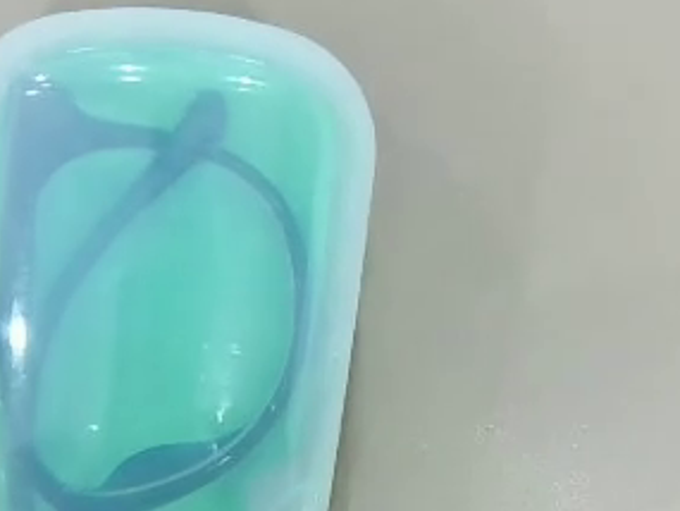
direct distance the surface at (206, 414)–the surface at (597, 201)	0.08 m
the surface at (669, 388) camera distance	0.17 m
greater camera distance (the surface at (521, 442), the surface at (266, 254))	the surface at (521, 442)
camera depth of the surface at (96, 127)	0.12 m
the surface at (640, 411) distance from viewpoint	0.17 m
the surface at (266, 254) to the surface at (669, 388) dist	0.10 m
